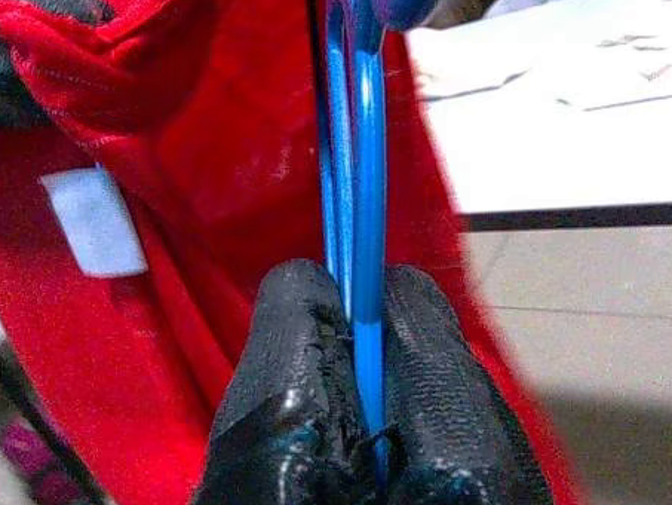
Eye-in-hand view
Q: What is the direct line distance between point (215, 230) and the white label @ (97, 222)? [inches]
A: 1.1 inches.
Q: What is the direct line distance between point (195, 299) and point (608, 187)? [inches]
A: 12.7 inches.
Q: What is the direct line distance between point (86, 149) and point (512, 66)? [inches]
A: 24.8 inches.
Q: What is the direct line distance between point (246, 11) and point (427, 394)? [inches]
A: 4.0 inches.
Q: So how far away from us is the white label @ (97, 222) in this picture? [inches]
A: 5.6 inches.
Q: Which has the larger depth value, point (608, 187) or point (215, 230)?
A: Point (608, 187).
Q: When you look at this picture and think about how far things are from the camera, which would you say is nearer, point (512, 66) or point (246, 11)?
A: Point (246, 11).
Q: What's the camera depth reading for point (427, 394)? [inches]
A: 2.5 inches.
